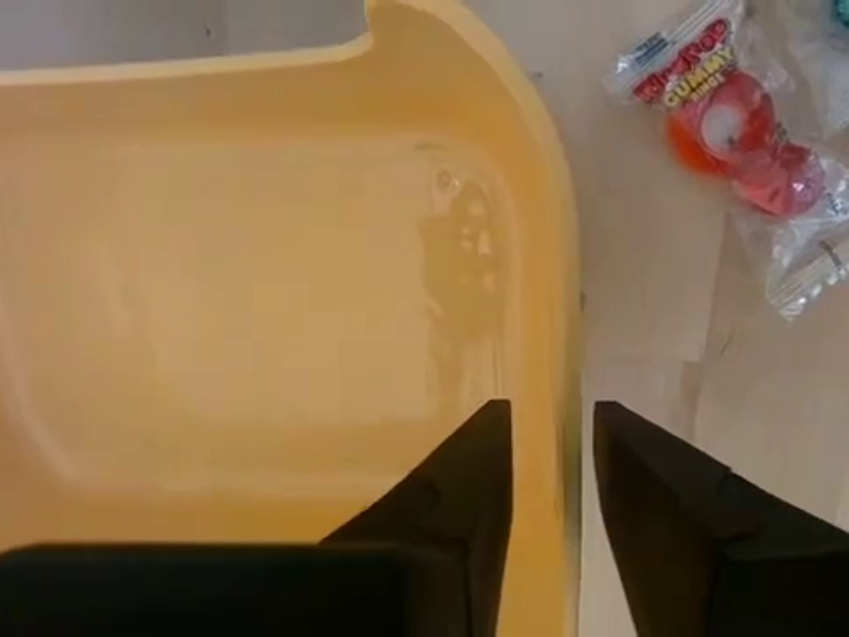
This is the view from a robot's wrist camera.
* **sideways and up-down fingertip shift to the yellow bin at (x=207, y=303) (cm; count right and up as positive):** -10, 0
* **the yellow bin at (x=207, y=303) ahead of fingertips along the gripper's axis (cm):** 7
